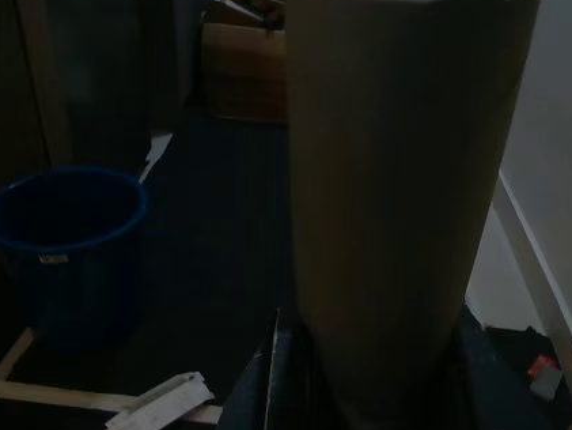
**Question:** How far from the camera would you say the point at <87, 233> is in cm?
**Answer:** The depth is 105.5 cm.

**Question:** How far from the camera would you say the point at <59, 19> is in cm?
**Answer:** The depth is 97.1 cm.

**Question:** How far from the camera would you say the point at <480, 393> is in cm?
**Answer:** The depth is 7.0 cm.

**Question:** How far from the camera would you say the point at <21, 323> is in cm?
**Answer:** The depth is 101.8 cm.

**Question:** How far from the camera would you say the point at <49, 146> is in cm?
**Answer:** The depth is 106.0 cm.

